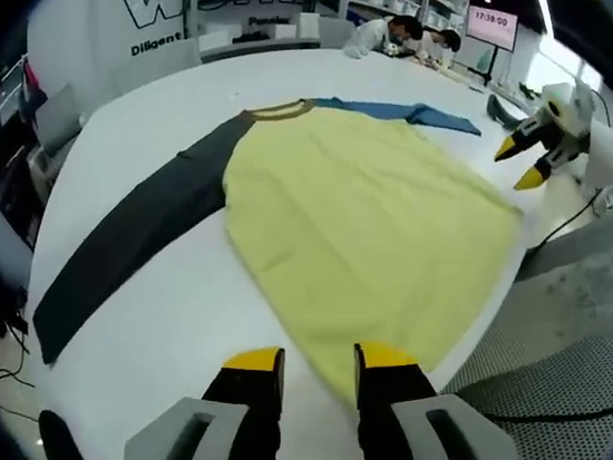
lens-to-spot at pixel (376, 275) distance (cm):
19
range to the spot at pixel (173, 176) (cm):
27
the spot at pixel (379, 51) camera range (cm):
114
